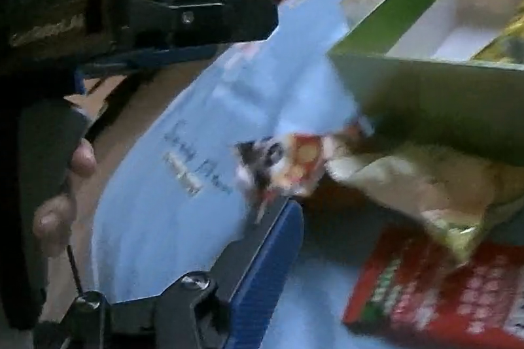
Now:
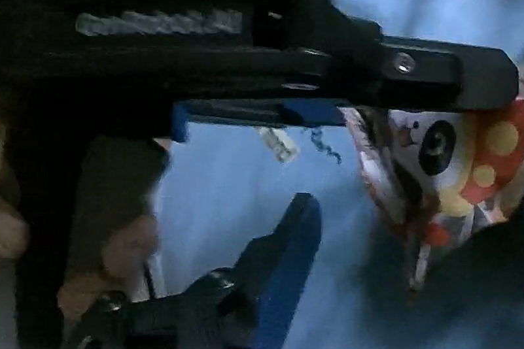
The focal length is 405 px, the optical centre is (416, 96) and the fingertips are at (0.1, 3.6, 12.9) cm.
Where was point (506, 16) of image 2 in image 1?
[340, 99]
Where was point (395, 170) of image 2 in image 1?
[254, 173]
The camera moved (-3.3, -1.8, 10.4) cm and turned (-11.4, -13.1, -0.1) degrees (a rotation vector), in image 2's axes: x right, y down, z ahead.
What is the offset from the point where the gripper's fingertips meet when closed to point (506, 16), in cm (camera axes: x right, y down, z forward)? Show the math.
Match in image 1: (340, 99)
Lens distortion: small
Corrected for the turn = (340, 99) rotated by (11.4, 13.1, 0.1) degrees = (433, 18)
Shift in x = 433 - 506 = -73 px
Pixels from centre = 433 - 416 = 17 px
Depth = (focal length · move right - pixels from centre · move ahead) / shift = (405 · (-3.3) - 17 · 10.4) / (-73) = (-1336.5 - 176.8) / (-73) = -1513.3 / (-73) = 20.7 cm
Right of the camera ≈ 4.8 cm
Down from the camera ≈ -4.3 cm
From the fingertips = (right, down, depth) - fingertips = (4.8, -4.3, 20.7) - (0.1, 3.6, 12.9) = (4.7, -7.9, 7.8) cm
Between the fingers? no
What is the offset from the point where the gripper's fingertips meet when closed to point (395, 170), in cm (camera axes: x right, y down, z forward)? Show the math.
Match in image 1: (254, 173)
Lens distortion: too large to triangulate
Estimated depth ≈ 12.1 cm
Right of the camera = (x - centre x) · depth / focal length = (395 - 416) · 12.1 / 405 = -0.6 cm
Down from the camera = (y - centre y) · depth / focal length = (170 - 96) · 12.1 / 405 = 2.2 cm
From the fingertips = (right, down, depth) - fingertips = (-0.6, 2.2, 12.1) - (0.1, 3.6, 12.9) = (-0.7, -1.4, -0.8) cm
Between the fingers? maybe
